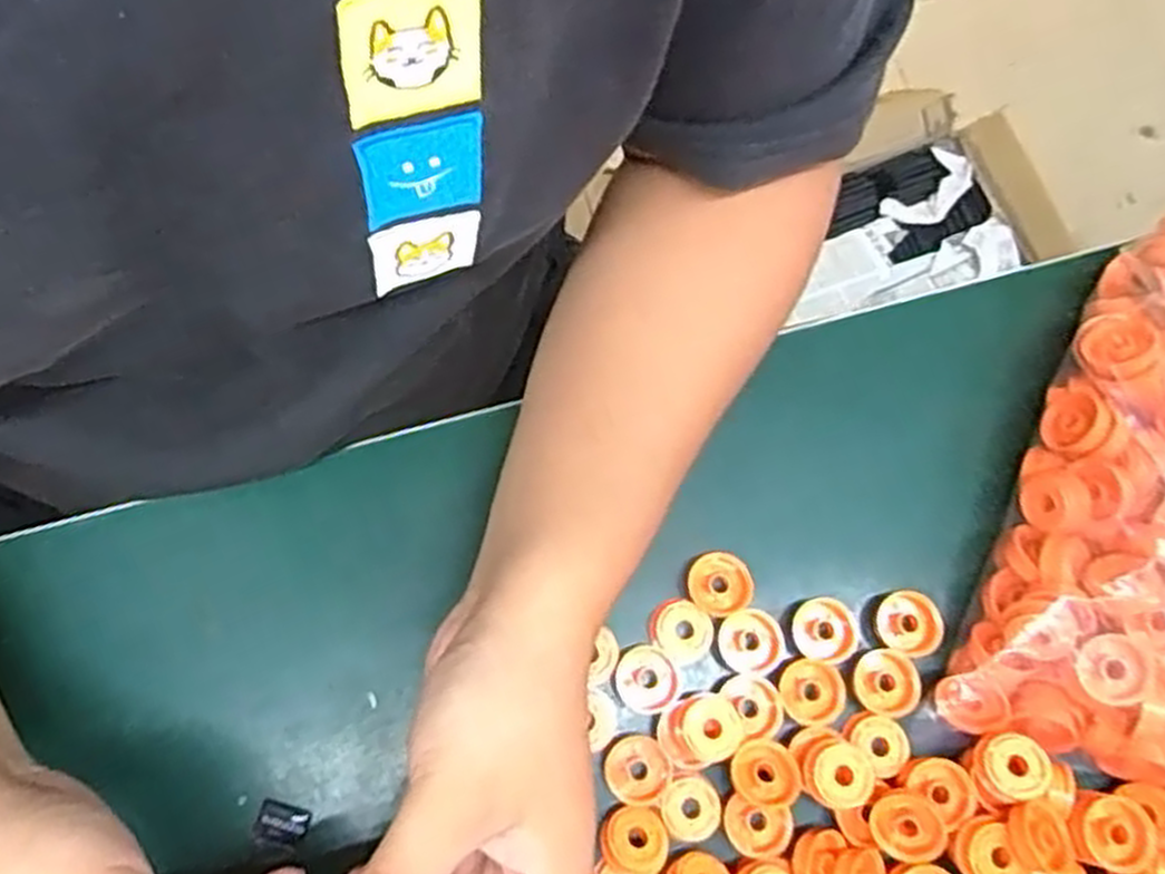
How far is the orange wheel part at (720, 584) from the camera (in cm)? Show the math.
Edge pixels: (685, 584), (754, 585)
Physical size ≈ 2.9 cm
Apparent size = √((754 − 685)² + (585 − 584)²) = 69 px
Focal length ≈ 900 px
Depth = focal length × physical size / apparent size = 900 × 2.9 / 69 = 37.8 cm
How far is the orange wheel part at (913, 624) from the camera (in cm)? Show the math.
Edge pixels: (873, 624), (944, 624)
Physical size ≈ 2.9 cm
Apparent size = 944 − 873 = 71 px
Depth = focal length × physical size / apparent size = 900 × 2.9 / 71 = 36.8 cm
